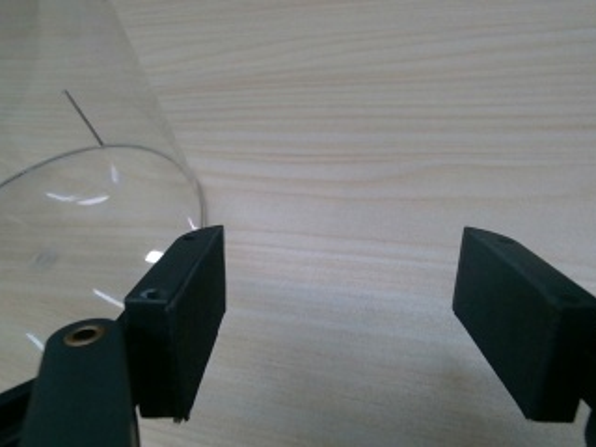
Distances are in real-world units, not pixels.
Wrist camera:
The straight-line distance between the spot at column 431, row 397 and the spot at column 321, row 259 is 2.2 inches.
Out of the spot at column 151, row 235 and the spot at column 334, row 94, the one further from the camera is the spot at column 334, row 94.
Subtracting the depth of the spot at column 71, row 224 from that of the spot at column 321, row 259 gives -1.5 inches.
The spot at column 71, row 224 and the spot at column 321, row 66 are 5.9 inches apart.
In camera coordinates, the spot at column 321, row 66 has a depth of 8.8 inches.
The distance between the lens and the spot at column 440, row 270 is 5.3 inches.
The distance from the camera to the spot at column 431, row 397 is 4.4 inches.
